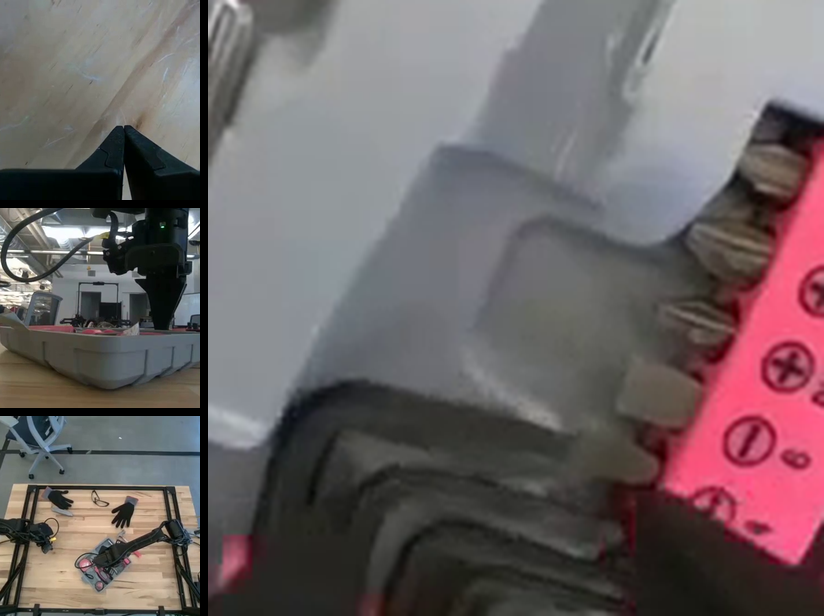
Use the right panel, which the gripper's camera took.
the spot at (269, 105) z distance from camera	9.5 centimetres
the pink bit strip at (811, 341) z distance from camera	10.2 centimetres
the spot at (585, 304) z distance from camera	10.8 centimetres
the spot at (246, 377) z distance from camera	9.9 centimetres
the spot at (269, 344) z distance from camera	9.9 centimetres
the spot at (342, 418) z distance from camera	10.6 centimetres
